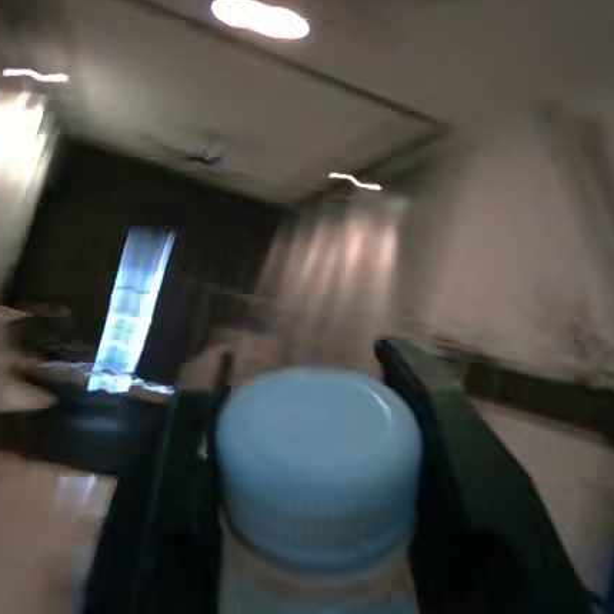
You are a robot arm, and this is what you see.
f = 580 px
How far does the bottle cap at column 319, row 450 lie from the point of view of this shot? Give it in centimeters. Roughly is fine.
approximately 7 cm
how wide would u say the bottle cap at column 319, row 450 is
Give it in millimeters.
approximately 26 mm
